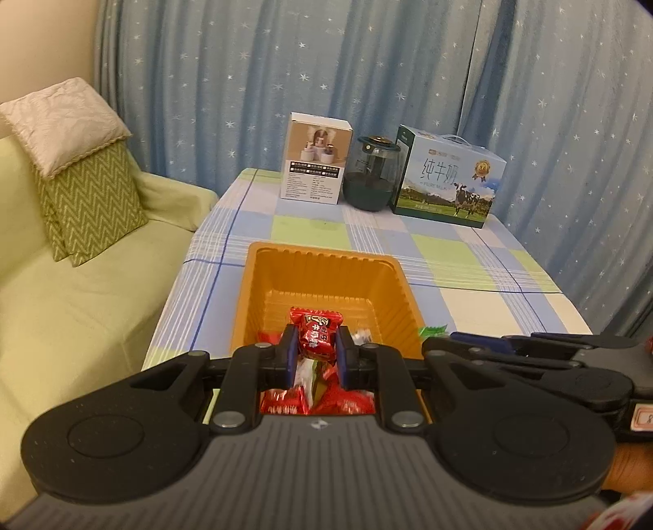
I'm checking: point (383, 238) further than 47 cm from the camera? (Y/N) Y.
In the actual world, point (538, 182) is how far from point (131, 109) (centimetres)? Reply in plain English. The vector from point (538, 182) to point (131, 109) has a length of 164 cm.
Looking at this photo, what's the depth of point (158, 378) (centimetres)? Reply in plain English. The depth of point (158, 378) is 8 cm.
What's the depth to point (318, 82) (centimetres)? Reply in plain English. The range from the camera to point (318, 82) is 86 cm.
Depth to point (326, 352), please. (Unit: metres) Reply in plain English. Seen from the camera, point (326, 352) lies at a depth of 0.14 m.
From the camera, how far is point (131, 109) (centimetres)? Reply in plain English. The z-distance from the camera to point (131, 109) is 104 cm.
